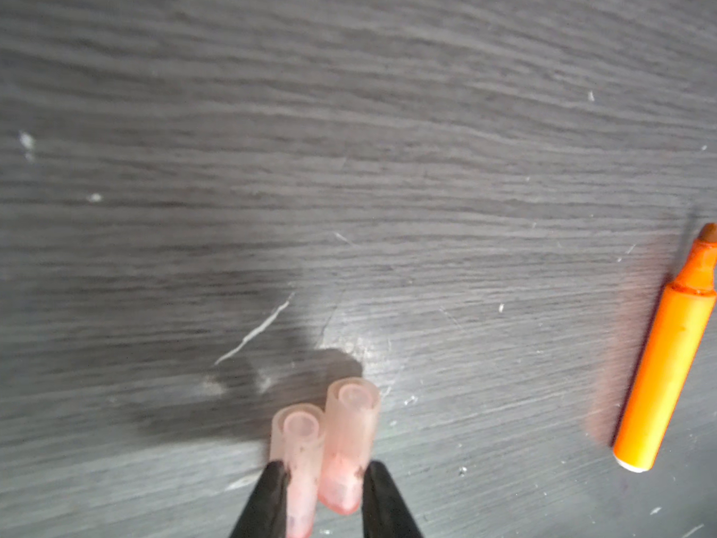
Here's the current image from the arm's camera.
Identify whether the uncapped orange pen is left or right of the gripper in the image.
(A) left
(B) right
B
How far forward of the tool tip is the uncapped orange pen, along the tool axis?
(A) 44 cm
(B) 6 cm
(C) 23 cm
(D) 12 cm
B
